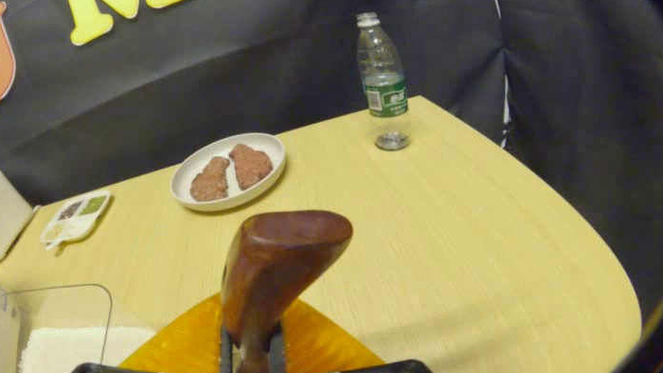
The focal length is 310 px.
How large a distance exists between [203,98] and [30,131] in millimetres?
487

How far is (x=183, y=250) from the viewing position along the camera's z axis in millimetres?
351

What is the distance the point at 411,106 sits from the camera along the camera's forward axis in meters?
0.557

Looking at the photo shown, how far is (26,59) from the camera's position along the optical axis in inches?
15.22

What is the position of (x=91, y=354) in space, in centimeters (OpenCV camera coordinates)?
(-23.7, 21.9, 20.4)

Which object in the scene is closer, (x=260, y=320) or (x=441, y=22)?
(x=260, y=320)

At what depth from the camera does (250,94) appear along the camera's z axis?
620mm

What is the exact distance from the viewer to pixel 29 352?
0.591 feet

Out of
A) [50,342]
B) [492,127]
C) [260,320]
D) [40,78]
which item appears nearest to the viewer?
[260,320]

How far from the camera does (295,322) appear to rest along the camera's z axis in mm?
113

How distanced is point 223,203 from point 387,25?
22.89 inches

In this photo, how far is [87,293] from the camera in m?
0.290

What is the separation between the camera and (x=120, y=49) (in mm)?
482

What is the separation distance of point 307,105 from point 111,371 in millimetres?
673

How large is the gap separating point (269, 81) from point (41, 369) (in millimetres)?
715

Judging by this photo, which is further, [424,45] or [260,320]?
[424,45]

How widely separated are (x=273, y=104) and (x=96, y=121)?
0.427 meters

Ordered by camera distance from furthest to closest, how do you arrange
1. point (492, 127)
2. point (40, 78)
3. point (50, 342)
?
point (492, 127)
point (40, 78)
point (50, 342)

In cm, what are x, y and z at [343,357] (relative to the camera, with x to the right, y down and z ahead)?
(0.9, 6.7, 9.1)

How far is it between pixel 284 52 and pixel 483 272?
23.02 inches

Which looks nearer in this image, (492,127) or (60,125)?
(60,125)

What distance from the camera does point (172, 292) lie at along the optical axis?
0.959 feet

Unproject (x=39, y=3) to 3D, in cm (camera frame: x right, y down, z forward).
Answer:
(-64.4, -51.1, 32.9)
